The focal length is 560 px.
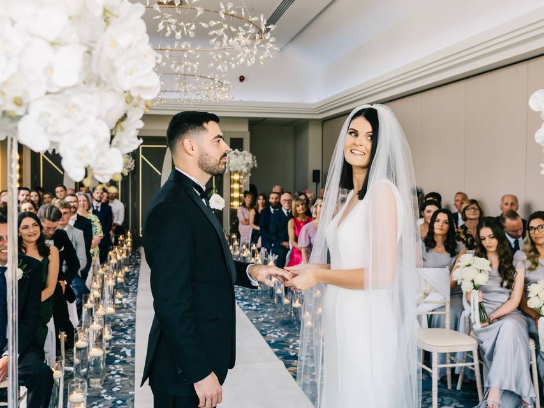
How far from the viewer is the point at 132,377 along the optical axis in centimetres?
492

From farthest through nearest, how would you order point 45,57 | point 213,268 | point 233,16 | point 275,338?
point 233,16 → point 275,338 → point 213,268 → point 45,57

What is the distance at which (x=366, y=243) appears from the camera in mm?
2597

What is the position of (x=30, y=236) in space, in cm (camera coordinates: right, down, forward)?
(-185, 25, 433)

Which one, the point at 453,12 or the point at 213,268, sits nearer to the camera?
the point at 213,268

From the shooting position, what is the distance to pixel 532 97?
1.64 m

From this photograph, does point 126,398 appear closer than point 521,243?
Yes

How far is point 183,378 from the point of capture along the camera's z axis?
2150mm

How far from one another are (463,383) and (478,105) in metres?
4.80

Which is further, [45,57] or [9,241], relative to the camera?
[9,241]

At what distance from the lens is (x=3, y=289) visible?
11.2ft

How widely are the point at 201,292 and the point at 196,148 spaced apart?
59 cm

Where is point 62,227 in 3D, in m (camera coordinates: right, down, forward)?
(-2.24, 0.26, 6.01)

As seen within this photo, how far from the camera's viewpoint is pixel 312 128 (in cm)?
1558

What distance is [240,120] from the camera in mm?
15392

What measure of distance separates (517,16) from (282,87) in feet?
27.4

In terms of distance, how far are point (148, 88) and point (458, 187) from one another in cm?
836

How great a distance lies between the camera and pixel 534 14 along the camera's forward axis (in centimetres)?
607

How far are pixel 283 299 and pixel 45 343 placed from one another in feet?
11.6

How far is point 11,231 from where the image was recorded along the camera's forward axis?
1.32 metres

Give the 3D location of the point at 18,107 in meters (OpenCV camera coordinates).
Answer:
(-0.48, -0.18, 1.07)

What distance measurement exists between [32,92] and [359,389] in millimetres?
2086

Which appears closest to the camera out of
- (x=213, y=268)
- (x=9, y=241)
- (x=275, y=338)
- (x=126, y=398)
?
(x=9, y=241)
